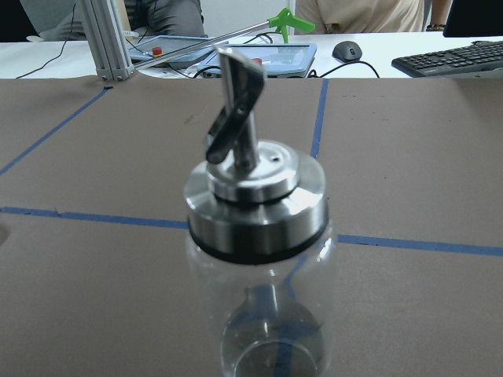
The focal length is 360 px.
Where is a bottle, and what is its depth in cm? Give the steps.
Pixel: (261, 245)
Endpoints: (188, 215), (327, 210)
Size in pixels = sqrt((327 - 188)^2 + (215 - 210)^2) = 139 px
Physical size: about 4.8 cm
Distance from the camera = focal length * physical size / size in pixels = 360 * 4.8 / 139 = 12.4 cm
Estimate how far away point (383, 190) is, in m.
0.384
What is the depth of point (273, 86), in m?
0.640
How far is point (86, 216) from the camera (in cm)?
38.2
